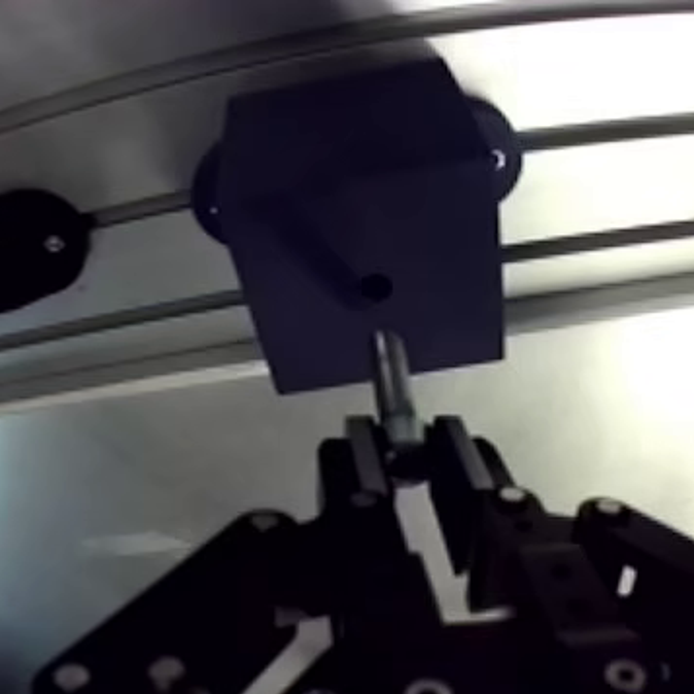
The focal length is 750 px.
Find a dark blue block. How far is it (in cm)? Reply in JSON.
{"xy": [362, 220], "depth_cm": 19.6}
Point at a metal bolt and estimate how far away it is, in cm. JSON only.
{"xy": [391, 383], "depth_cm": 18.8}
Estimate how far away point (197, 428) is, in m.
0.348
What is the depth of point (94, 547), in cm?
42.3
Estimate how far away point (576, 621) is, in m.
0.094
